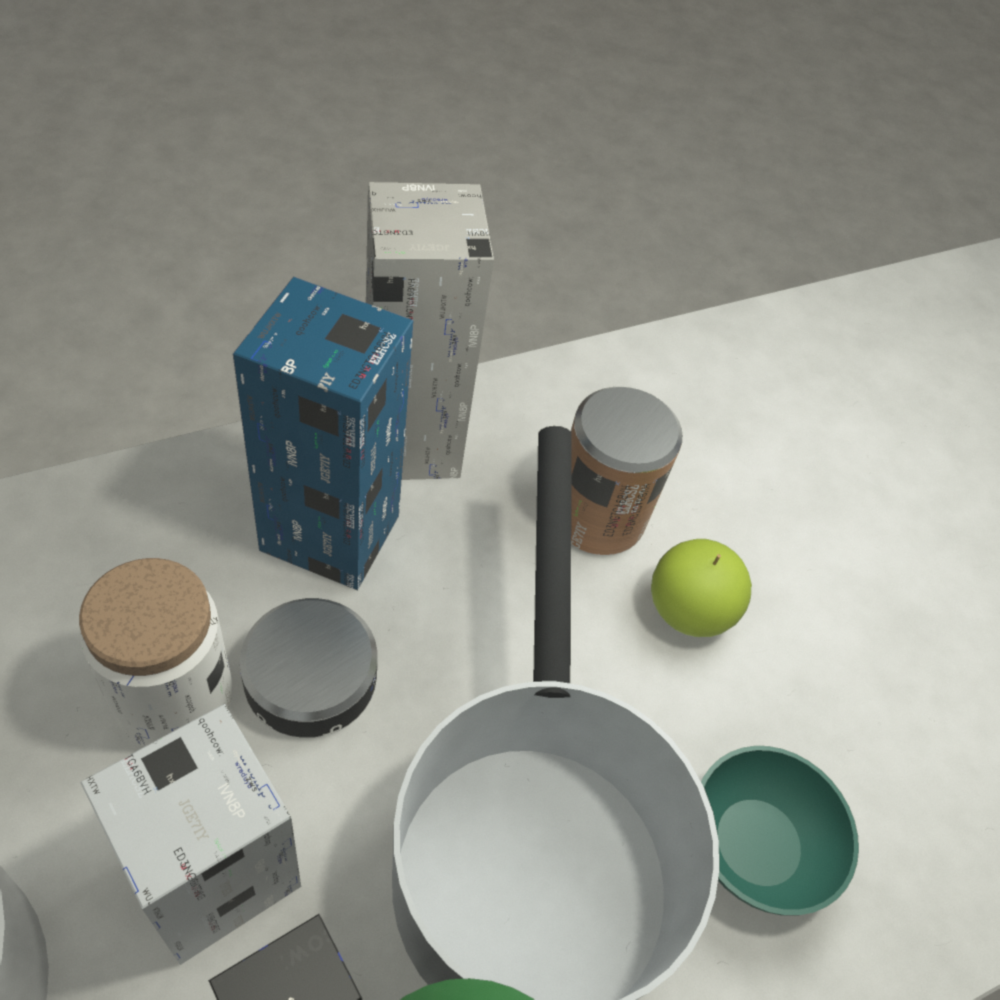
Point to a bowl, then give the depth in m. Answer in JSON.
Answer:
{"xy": [780, 831], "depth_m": 0.624}

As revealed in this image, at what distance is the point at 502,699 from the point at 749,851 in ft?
0.63

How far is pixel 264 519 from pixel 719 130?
187.4 centimetres

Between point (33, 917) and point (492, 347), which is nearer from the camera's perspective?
point (33, 917)

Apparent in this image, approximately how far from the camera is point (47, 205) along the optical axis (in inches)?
71.11

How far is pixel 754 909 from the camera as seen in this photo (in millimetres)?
598

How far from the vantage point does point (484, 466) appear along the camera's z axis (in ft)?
2.52

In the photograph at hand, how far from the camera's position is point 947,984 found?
58.7 cm

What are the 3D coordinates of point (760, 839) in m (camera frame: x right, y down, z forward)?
(0.162, 0.211, 0.619)

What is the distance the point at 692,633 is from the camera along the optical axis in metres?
0.68

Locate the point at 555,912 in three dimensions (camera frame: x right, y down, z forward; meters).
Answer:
(0.032, 0.240, 0.579)

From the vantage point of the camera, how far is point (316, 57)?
2182 mm

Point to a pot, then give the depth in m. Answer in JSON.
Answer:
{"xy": [552, 819], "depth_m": 0.610}

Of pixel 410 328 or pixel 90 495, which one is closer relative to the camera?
pixel 410 328

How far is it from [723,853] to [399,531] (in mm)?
307

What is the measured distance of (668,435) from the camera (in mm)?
662

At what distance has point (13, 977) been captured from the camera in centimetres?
46.8

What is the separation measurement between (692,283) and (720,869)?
1469 millimetres

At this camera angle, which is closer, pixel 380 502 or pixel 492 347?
pixel 380 502
